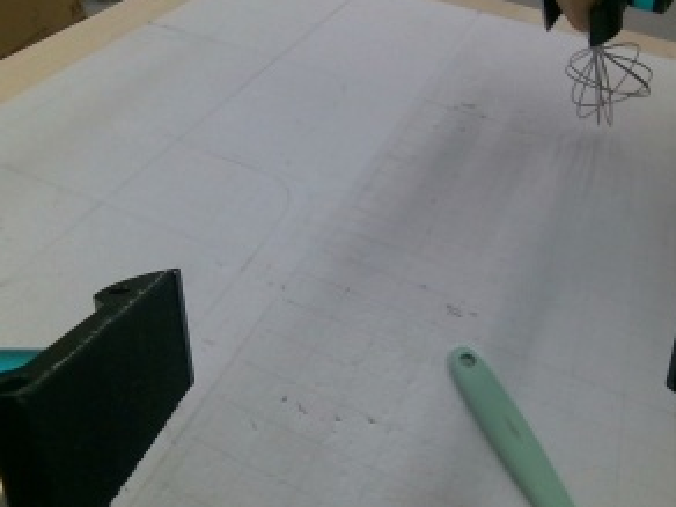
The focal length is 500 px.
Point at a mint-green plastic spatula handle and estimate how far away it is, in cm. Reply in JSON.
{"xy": [494, 408], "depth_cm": 22.1}
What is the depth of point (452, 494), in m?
0.202
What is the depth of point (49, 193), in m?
0.295
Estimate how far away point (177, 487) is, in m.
0.195
